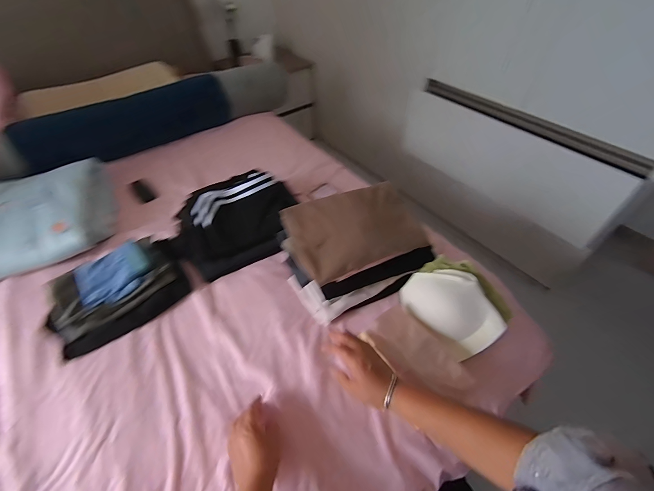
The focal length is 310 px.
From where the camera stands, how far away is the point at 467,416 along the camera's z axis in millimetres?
424

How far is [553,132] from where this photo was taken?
3.281 feet

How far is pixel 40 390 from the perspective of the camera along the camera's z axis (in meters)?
0.593

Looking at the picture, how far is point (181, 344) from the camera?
0.656m

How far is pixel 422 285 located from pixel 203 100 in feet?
3.867

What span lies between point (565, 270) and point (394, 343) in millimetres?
987

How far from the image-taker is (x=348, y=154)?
216.7 cm

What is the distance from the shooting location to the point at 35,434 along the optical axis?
1.793 ft

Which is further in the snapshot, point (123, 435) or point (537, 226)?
point (537, 226)

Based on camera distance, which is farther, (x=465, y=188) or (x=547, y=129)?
(x=465, y=188)

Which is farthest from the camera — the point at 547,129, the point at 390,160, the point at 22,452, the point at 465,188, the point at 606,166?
the point at 390,160

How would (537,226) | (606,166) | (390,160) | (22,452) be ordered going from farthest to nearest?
(390,160) → (537,226) → (606,166) → (22,452)

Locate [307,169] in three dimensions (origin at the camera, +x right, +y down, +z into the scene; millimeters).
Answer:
(-67, -258, 1056)

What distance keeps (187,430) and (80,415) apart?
0.666 feet

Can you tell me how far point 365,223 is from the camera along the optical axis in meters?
0.643

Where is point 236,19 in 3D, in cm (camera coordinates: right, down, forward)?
(-52.6, -131.9, 181.5)

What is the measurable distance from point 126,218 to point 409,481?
37.46 inches

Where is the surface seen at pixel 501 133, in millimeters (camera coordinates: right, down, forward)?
(605, -388, 1080)

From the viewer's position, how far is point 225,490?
1.644 feet

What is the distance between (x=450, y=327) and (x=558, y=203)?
773 millimetres

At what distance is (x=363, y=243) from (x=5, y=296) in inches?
33.38

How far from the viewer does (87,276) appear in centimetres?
70.4

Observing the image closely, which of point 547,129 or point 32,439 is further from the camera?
point 547,129
